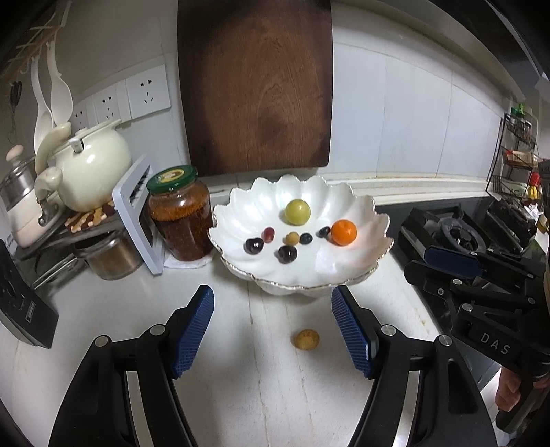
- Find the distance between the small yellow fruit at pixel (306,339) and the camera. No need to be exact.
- Roughly 22 centimetres
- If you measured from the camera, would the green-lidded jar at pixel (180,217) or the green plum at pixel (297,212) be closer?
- The green-lidded jar
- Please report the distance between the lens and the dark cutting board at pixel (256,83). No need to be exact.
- Roughly 29 centimetres
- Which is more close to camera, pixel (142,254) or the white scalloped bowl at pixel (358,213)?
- Pixel (142,254)
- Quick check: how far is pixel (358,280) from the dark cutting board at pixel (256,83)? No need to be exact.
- Roughly 34 centimetres
